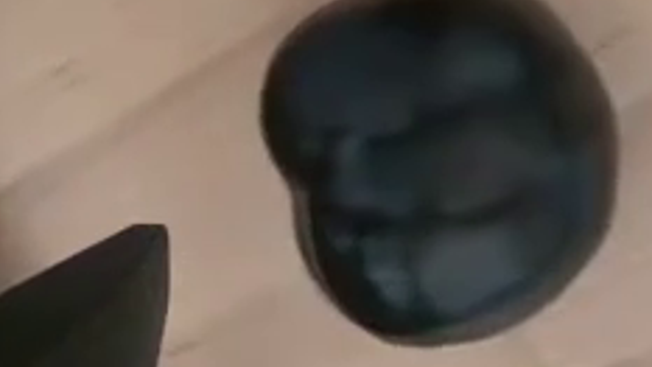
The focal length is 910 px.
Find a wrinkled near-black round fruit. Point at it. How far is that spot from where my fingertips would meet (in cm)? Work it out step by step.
Where the fingertips would meet: at (449, 259), depth ~ 10.9 cm
Wrinkled near-black round fruit: at (437, 152), depth ~ 12.0 cm
Ahead = object depth - fingertip depth = 12.0 - 10.9 = 1.1 cm
Right of the fingertips ~ 0.0 cm
Down from the fingertips ~ -1.2 cm
Distance = sqrt(ahead**2 + right**2 + down**2) = sqrt(1.1**2 + 0.0**2 + (-1.2)**2) = 1.6 cm
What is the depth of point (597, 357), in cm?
17.7
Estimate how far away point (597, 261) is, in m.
0.172
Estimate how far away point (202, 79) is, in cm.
17.6
